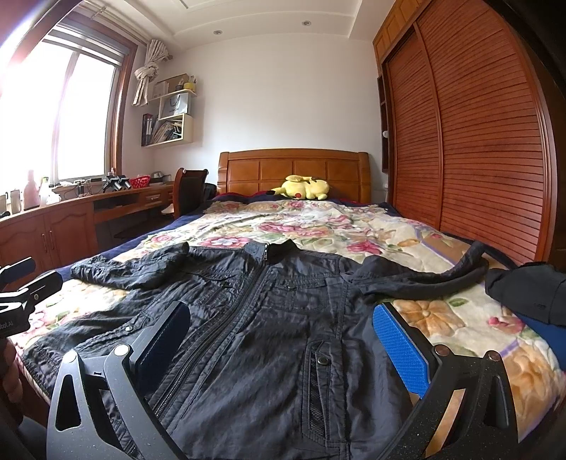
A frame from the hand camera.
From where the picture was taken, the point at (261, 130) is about 1.93 meters away.
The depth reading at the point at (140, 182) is 1.62 meters.
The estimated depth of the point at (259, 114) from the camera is 1.88 meters.
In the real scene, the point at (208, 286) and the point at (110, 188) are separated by 1.52 meters, point to point.
